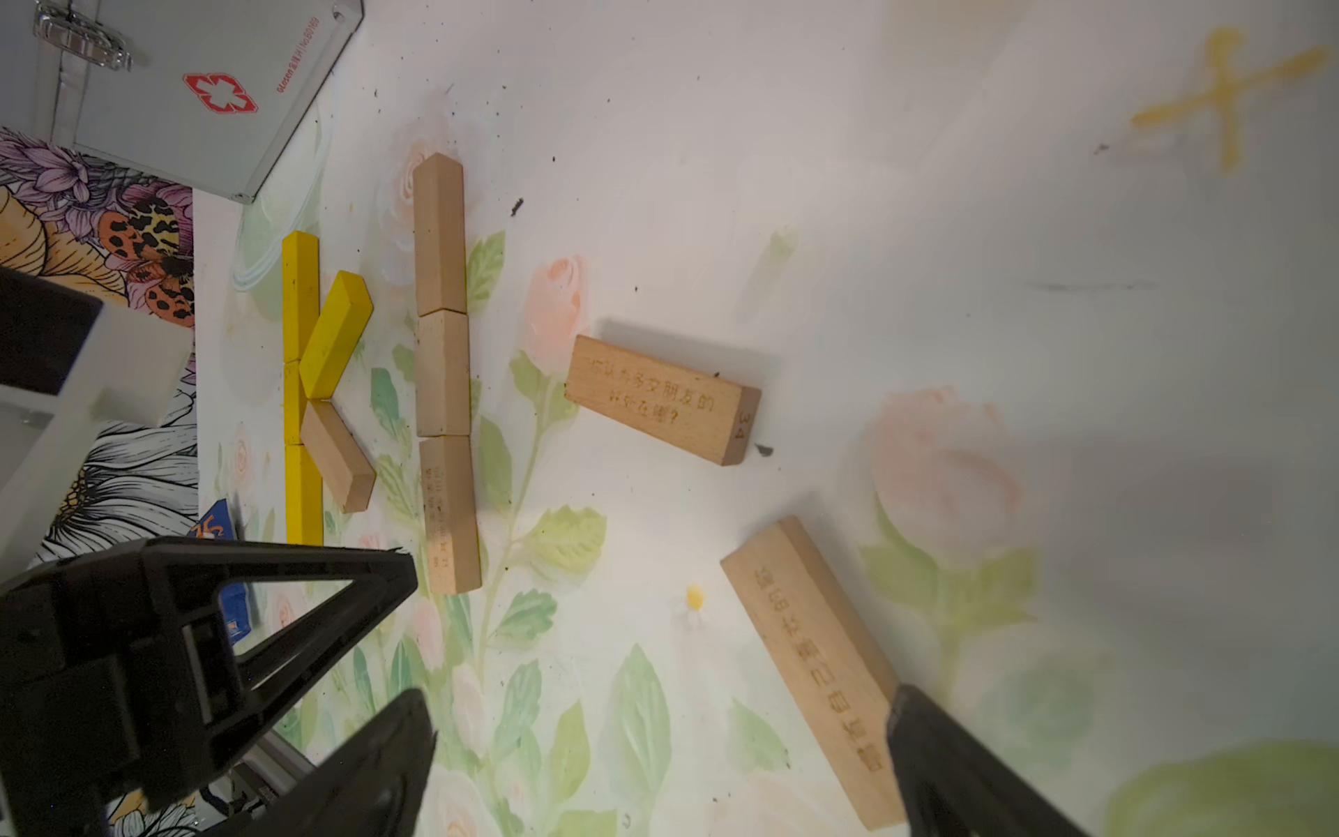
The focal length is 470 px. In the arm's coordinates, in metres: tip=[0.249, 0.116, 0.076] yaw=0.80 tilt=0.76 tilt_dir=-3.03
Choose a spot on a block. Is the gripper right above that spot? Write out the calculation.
Block: pixel (839, 675)
Spot straight below the gripper: (769, 617)
Offset right in the image ≈ 0.020 m
Offset up in the image ≈ -0.011 m
Image right, in the arm's axes = (cos(yaw), sin(yaw)) = (cos(0.80), sin(0.80)) = (0.697, 0.717)
Image up, in the arm's axes = (-sin(yaw), cos(yaw)) = (-0.717, 0.697)
Move = offset right × image right + offset up × image up = 0.020 × (0.697, 0.717) + (-0.011) × (-0.717, 0.697) = (0.022, 0.007) m
Goal = tip + move = (0.249, 0.116) + (0.022, 0.007) = (0.271, 0.123) m
Distance to move = √(0.022² + 0.007²) = 0.023 m
Lined up (within 0.02 m)? 0.023 ≥ 0.02, so no
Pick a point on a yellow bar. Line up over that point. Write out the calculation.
Yellow bar: pixel (346, 315)
Spot straight below the gripper: (769, 617)
Offset right in the image ≈ -0.291 m
Offset up in the image ≈ 0.120 m
Image right, in the arm's axes = (cos(yaw), sin(yaw)) = (cos(0.80), sin(0.80)) = (0.697, 0.717)
Image up, in the arm's axes = (-sin(yaw), cos(yaw)) = (-0.717, 0.697)
Move = offset right × image right + offset up × image up = -0.291 × (0.697, 0.717) + 0.120 × (-0.717, 0.697) = (-0.289, -0.125) m
Goal = tip + move = (0.249, 0.116) + (-0.289, -0.125) = (-0.040, -0.009) m
Distance to move = √((-0.289)² + (-0.125)²) = 0.315 m
Already lined up (within 0.02 m)? 0.315 ≥ 0.02, so no
